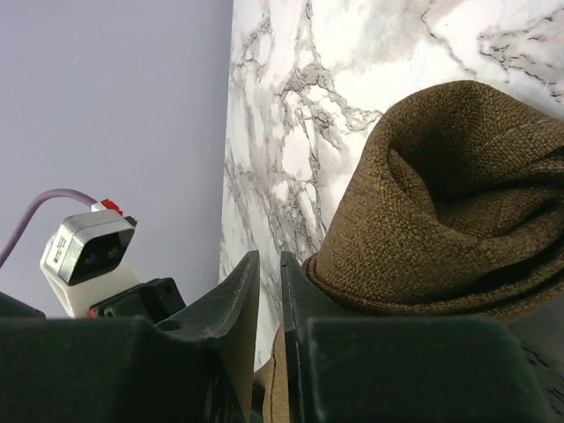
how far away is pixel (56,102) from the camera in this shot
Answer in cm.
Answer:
It's 45.3 cm away.
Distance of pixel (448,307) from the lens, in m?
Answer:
About 0.082 m from the camera.
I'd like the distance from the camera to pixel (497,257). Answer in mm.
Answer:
71 mm, roughly.
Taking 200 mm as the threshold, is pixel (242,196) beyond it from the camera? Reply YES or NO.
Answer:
YES
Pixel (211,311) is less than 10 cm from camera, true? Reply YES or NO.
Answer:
YES
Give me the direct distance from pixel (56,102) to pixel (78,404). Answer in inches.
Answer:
Estimated: 21.1 in.
